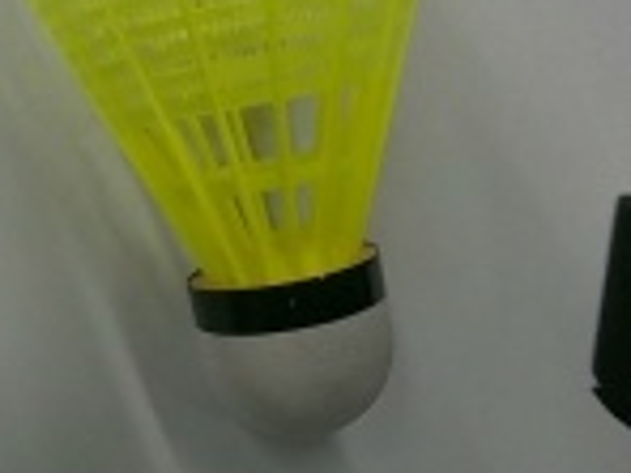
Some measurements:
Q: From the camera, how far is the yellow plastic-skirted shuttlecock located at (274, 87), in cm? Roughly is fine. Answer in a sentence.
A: The yellow plastic-skirted shuttlecock located at (274, 87) has a depth from the camera of 11 cm.
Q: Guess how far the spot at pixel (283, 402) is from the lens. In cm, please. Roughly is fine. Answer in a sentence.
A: From where the picture was taken, the spot at pixel (283, 402) is about 12 cm away.
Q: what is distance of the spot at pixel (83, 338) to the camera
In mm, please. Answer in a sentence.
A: The distance between the lens and the spot at pixel (83, 338) is 132 mm.
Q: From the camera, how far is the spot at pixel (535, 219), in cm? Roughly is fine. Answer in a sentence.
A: From where the picture was taken, the spot at pixel (535, 219) is about 16 cm away.
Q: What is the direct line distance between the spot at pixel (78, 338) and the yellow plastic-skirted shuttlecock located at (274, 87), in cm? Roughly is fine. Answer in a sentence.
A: The vector from the spot at pixel (78, 338) to the yellow plastic-skirted shuttlecock located at (274, 87) has a length of 5 cm.
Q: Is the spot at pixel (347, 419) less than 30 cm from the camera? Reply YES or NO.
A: YES
